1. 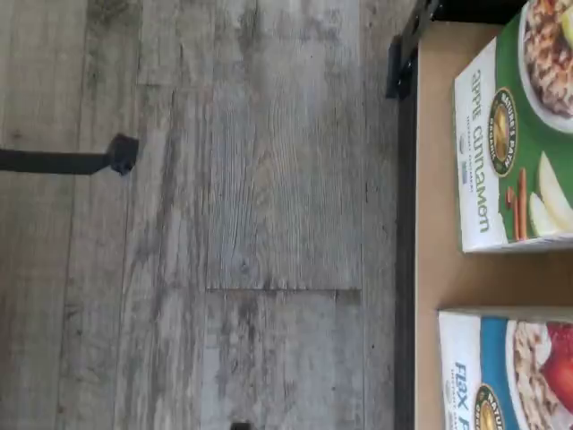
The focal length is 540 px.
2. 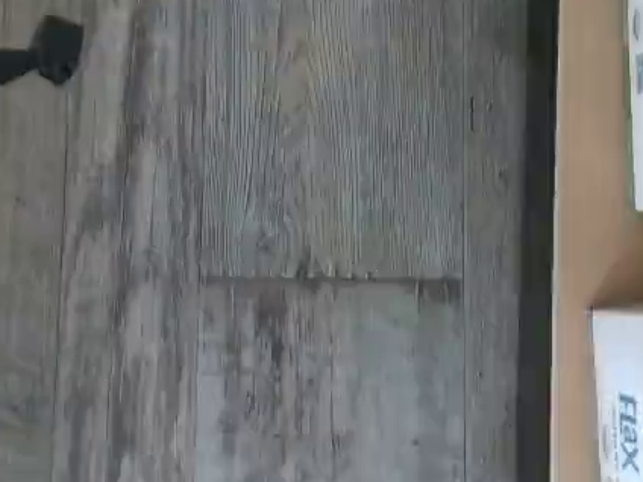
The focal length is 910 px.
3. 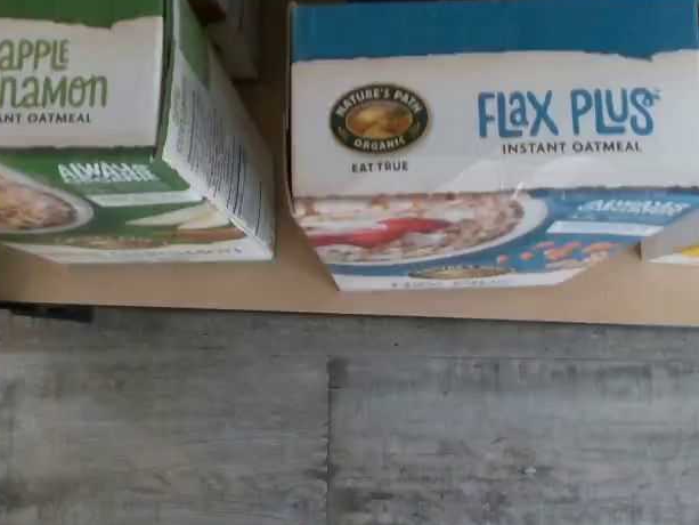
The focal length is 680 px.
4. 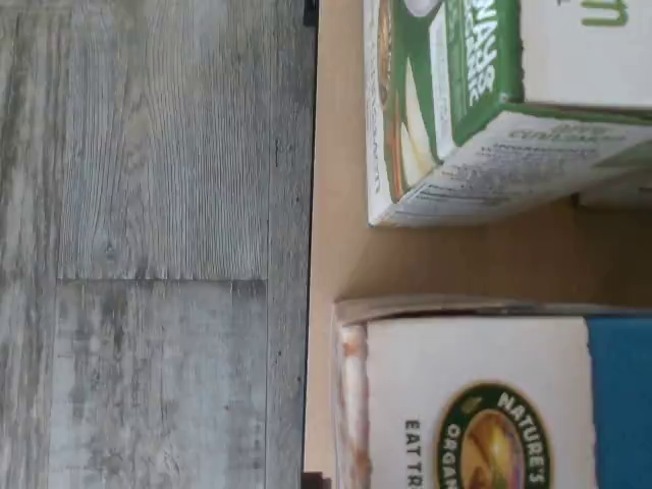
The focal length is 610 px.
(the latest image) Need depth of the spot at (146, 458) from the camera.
38.4 cm
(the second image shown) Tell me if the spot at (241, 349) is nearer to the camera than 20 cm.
Nope
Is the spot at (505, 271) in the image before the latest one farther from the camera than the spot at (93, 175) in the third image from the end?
Nope
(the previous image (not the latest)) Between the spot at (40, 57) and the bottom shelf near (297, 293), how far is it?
21.7 cm
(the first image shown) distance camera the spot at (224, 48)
48.7 cm
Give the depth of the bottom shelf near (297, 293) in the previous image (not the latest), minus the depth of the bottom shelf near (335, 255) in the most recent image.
8.6 cm
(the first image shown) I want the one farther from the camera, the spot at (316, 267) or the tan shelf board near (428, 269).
The spot at (316, 267)
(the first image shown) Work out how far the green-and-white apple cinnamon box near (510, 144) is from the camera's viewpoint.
29.7 cm
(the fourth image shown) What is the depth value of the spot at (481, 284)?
32.1 cm
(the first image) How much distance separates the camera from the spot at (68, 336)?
45.0 cm
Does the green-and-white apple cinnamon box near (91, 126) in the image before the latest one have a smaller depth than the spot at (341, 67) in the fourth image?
Yep
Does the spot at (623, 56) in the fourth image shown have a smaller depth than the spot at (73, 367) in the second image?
Yep
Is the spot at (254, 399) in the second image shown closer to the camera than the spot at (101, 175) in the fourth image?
Nope
